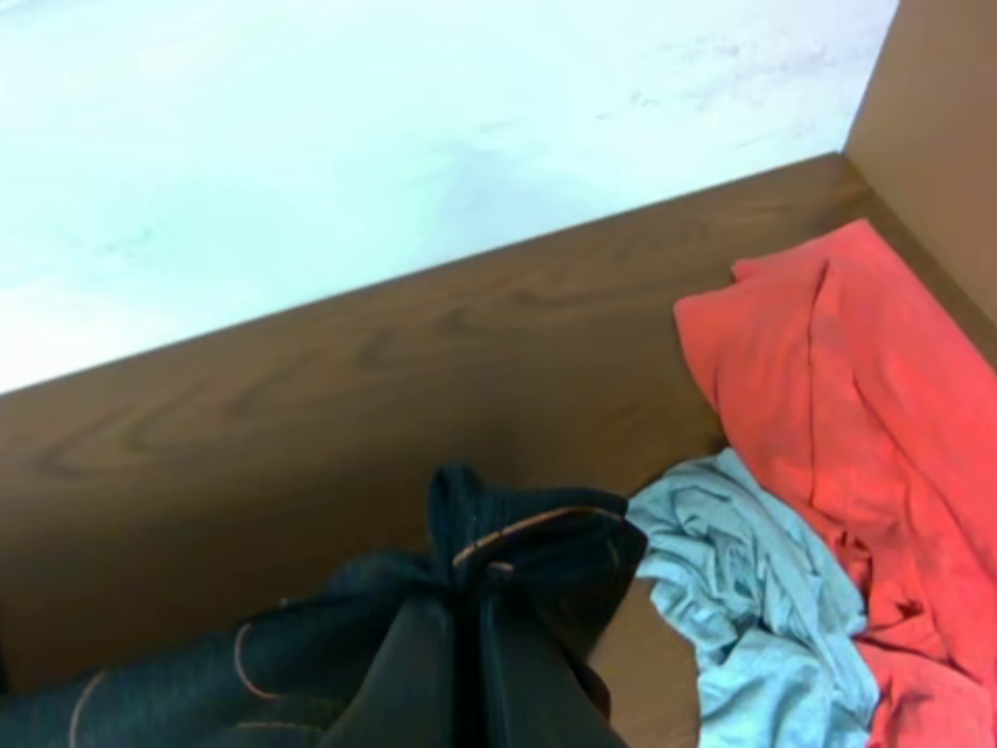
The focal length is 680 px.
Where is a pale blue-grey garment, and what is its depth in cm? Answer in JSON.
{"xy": [757, 595], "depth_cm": 47.3}
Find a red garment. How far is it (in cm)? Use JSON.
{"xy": [881, 433], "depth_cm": 53.1}
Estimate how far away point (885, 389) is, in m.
0.547
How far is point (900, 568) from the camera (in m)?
0.461
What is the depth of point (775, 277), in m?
0.635
